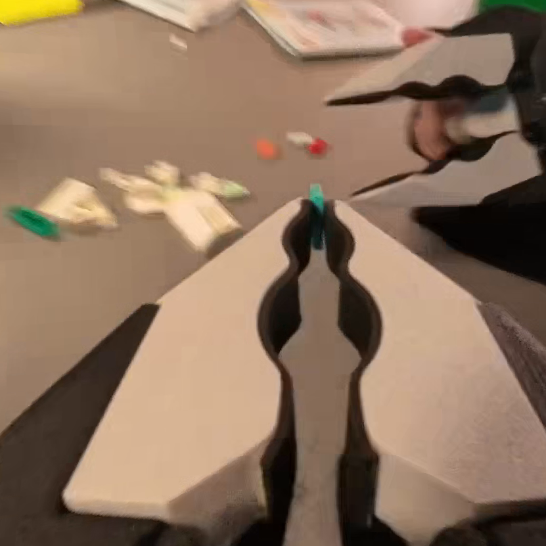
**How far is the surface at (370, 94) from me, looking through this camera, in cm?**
About 23 cm from the camera.

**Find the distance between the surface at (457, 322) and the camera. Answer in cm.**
Approximately 9 cm.

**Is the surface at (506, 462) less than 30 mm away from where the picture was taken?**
no

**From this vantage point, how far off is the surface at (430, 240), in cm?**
Around 36 cm.

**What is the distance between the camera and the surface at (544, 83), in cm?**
The camera is 25 cm from the surface at (544, 83).

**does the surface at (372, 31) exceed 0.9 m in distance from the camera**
no

